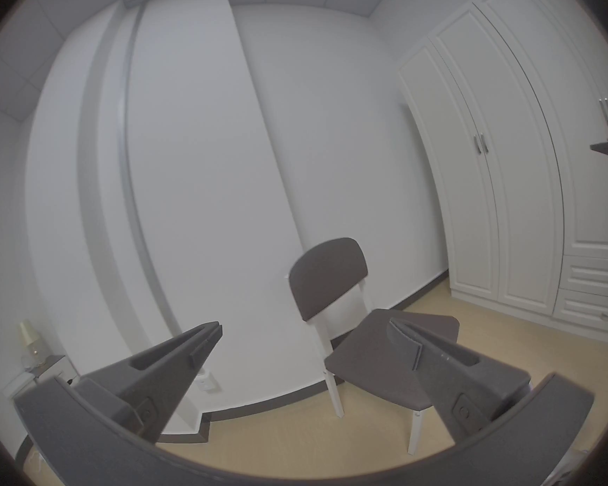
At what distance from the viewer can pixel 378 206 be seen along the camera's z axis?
116.0cm

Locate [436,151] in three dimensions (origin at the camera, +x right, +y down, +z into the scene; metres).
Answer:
(0.872, -0.588, 0.939)

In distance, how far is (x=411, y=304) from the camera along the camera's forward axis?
1.321m

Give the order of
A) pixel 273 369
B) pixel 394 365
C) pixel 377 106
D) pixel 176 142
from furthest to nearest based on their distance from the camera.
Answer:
pixel 377 106, pixel 273 369, pixel 176 142, pixel 394 365

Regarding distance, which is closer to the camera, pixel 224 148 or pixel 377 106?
pixel 224 148

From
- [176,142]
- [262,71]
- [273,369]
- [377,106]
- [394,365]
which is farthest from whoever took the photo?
[377,106]

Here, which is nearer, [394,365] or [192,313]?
[394,365]

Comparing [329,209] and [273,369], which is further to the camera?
[329,209]

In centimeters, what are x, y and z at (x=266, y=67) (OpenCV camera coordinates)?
(-24.2, -116.5, 88.0)

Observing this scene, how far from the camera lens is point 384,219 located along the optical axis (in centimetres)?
118.1

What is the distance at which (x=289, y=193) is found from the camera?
0.993 m

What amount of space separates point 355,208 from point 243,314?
2.879ft

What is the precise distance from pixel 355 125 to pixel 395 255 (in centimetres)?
96.1

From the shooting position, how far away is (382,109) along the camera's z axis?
1.125 metres

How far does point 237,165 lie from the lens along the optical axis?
2.198 ft

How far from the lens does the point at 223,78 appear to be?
1.993ft

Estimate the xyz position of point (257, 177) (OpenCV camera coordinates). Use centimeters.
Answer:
(-18.9, -26.4, 69.5)

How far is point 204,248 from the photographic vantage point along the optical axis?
2.174 ft

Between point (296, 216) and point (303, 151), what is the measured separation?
397mm

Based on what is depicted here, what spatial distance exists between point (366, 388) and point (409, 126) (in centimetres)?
172.0

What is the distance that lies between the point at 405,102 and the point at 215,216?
173.8cm

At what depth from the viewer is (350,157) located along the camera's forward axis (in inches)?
42.53

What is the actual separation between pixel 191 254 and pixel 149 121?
25.07 inches
